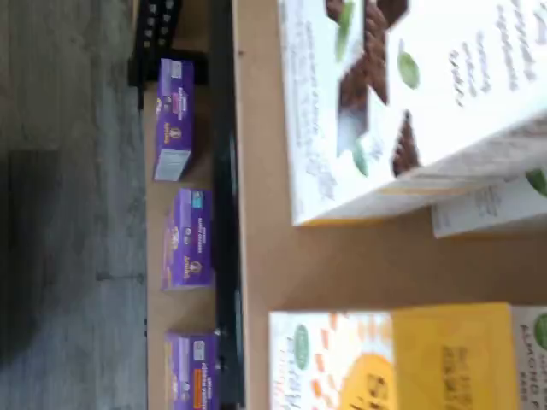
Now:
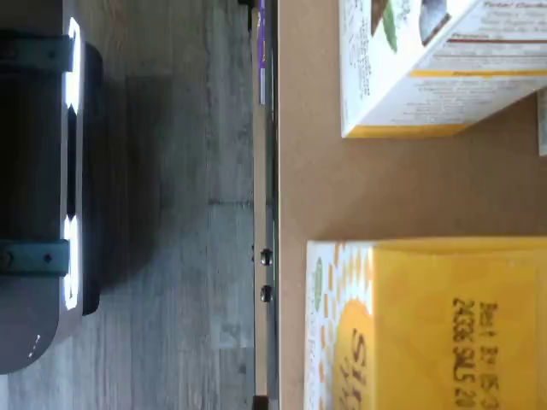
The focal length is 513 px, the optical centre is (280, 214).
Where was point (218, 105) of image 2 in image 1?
[107, 179]
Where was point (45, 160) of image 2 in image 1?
out of view
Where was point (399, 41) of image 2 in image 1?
[370, 169]
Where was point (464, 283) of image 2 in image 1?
[447, 335]
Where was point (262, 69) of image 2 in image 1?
[166, 150]
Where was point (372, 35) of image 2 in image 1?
[337, 158]
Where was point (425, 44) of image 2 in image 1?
[395, 176]
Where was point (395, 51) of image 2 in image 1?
[366, 175]
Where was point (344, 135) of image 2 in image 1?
[295, 223]
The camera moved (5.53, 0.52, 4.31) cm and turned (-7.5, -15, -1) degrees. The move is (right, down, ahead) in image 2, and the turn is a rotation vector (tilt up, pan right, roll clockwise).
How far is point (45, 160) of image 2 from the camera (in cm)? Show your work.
Same point in image 1: out of view, so can't triangulate
Depth ≈ 62.1 cm
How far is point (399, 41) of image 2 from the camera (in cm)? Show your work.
Same point in image 1: (370, 169)
Lens distortion: small
Corrected for the turn = (370, 169) rotated by (7.5, 15, 1) degrees = (524, 96)
Parallax in x = 524 - 399 = 125 px
Pixels from centre = 524 - 280 = 244 px
Depth = (focal length · move right - pixels from centre · move ahead) / parallax = (513 · 5.53 - 244 · 4.31) / 125 = (2836.89 - 1051.64) / 125 = 1785.25 / 125 = 14.3 cm
